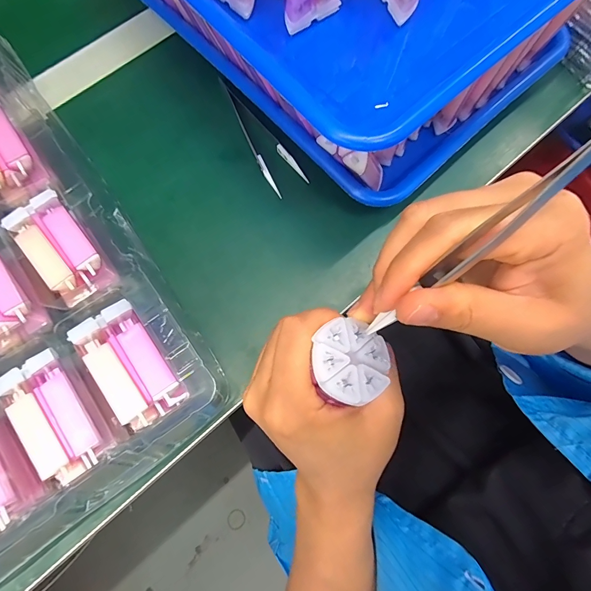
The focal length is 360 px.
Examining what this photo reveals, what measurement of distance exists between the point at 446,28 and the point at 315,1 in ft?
0.30

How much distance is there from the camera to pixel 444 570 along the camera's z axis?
201 mm

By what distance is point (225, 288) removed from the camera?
0.27 meters

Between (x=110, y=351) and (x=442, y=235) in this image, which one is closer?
(x=442, y=235)

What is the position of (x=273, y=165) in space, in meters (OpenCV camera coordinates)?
(-0.018, -0.106, 0.293)

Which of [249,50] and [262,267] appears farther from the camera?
[262,267]

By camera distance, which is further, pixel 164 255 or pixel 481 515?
pixel 164 255

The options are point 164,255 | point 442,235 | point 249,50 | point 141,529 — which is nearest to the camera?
point 442,235

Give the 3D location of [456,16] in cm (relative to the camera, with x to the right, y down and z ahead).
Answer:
(11.0, -19.1, 24.5)

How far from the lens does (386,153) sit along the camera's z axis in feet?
0.94

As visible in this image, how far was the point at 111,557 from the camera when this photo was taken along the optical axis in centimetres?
88.4

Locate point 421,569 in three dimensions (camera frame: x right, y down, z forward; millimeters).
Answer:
(73, 157, 206)

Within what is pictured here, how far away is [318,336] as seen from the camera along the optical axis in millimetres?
168

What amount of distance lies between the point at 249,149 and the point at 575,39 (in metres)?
0.30

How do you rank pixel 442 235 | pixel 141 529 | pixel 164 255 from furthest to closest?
pixel 141 529 → pixel 164 255 → pixel 442 235

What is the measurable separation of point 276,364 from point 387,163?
0.20 metres

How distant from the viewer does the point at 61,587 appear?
87.2 cm

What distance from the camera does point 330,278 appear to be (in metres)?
0.28

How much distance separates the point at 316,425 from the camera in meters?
0.17

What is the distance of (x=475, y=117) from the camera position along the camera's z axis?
0.30m

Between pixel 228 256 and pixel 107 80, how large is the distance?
0.19 m

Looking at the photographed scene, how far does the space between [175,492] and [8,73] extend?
0.94 metres

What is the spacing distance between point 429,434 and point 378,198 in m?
0.21
